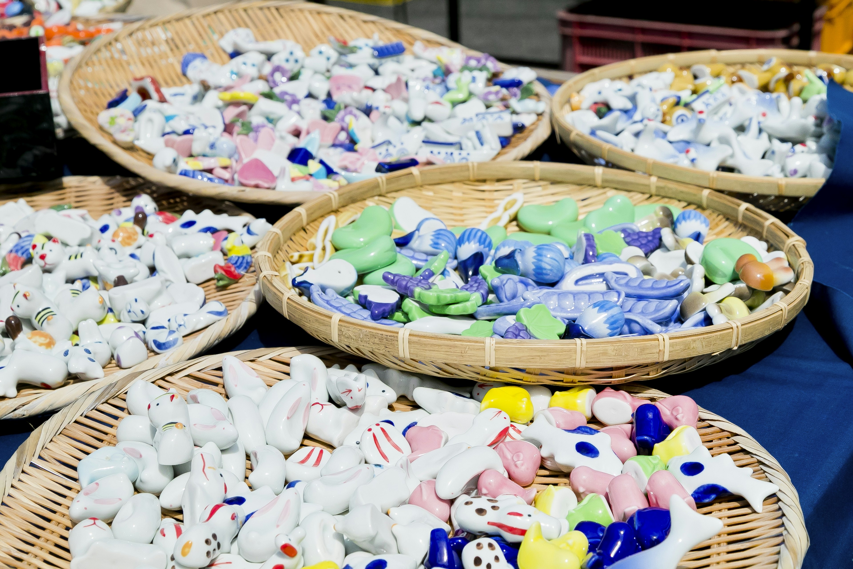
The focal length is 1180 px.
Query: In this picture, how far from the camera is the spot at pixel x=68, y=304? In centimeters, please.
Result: 73.0 centimeters
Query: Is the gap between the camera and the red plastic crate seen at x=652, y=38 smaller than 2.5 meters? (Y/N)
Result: Y
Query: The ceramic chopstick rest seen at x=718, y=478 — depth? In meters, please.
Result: 0.580 meters
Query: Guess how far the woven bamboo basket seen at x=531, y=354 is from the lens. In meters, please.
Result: 0.609 meters
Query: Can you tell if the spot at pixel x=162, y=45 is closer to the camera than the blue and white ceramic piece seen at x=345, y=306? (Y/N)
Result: N
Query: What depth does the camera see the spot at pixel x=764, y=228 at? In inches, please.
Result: 29.5 inches
